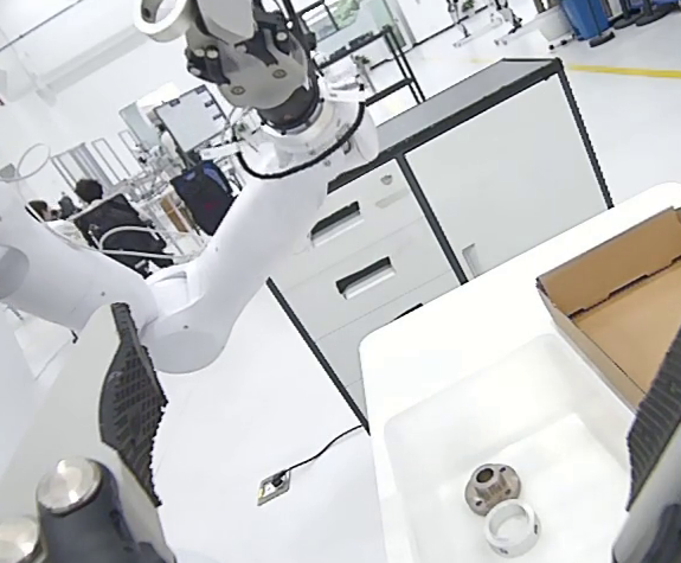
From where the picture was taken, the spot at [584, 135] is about 1.12 m away.
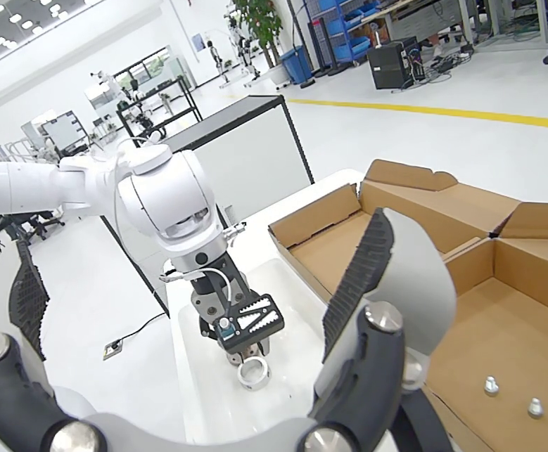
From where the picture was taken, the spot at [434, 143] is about 2.51 m away.
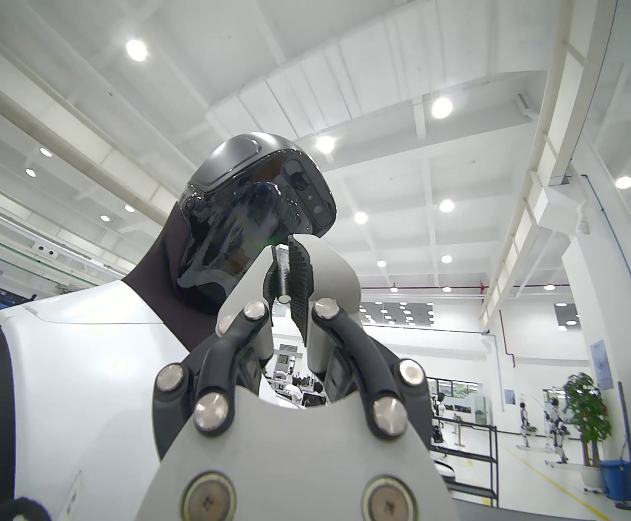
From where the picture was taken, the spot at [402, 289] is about 7.50 m away.
